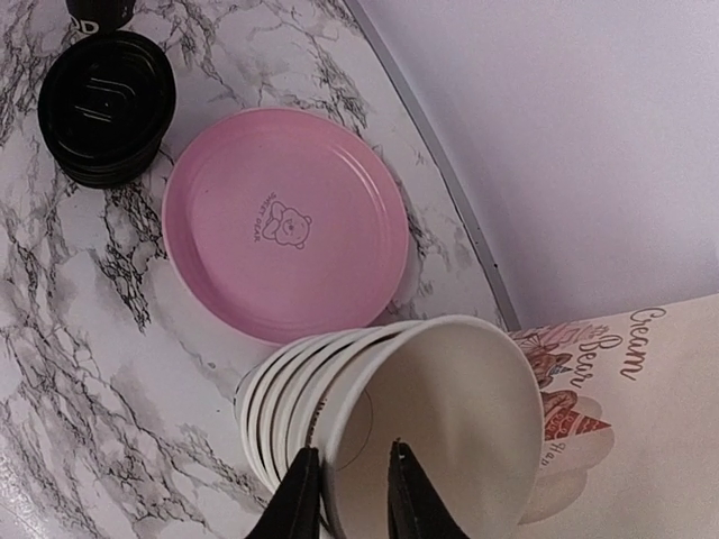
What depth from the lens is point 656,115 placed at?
223 mm

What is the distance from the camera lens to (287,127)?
0.317 m

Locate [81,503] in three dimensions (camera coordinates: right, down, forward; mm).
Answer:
(-191, 168, 193)

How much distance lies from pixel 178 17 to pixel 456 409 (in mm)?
420

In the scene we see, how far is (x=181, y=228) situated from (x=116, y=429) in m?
0.154

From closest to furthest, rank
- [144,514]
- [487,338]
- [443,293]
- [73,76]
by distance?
1. [487,338]
2. [73,76]
3. [144,514]
4. [443,293]

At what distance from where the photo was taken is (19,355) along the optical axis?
0.200m

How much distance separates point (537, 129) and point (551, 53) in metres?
0.075

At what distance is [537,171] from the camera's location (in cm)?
33.9

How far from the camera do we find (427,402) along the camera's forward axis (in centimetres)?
15.0

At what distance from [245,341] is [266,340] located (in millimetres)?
25

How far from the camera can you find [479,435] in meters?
0.138

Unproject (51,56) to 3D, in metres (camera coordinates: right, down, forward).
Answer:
(-0.281, -0.198, 0.250)

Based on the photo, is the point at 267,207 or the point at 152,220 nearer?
the point at 152,220

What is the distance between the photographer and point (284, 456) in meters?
0.115

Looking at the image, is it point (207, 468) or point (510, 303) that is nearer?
point (207, 468)

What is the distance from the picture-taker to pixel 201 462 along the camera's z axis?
240 millimetres
